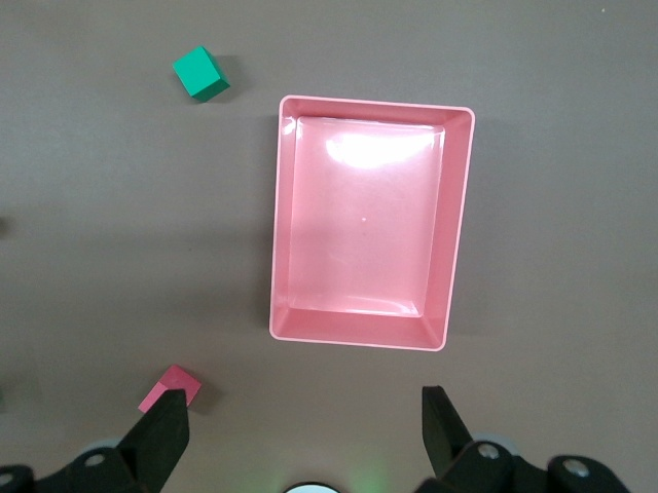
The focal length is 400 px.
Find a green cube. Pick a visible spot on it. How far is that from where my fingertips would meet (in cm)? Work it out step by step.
Where the fingertips would meet: pixel (305, 392), depth ≈ 16.4 cm
Green cube: pixel (199, 72), depth ≈ 53.4 cm
Ahead = object depth - fingertip depth = 53.4 - 16.4 = 37.0 cm
Right of the fingertips ≈ -16.7 cm
Down from the fingertips ≈ -29.8 cm
Total distance = √(ahead² + right² + down²) = √(37.0² + (-16.7)² + (-29.8)²) = 50.4 cm
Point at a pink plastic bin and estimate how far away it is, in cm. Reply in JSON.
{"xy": [371, 174], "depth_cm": 59.8}
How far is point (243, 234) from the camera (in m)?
0.624
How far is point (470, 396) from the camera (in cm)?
66.6
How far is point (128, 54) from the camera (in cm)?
57.7
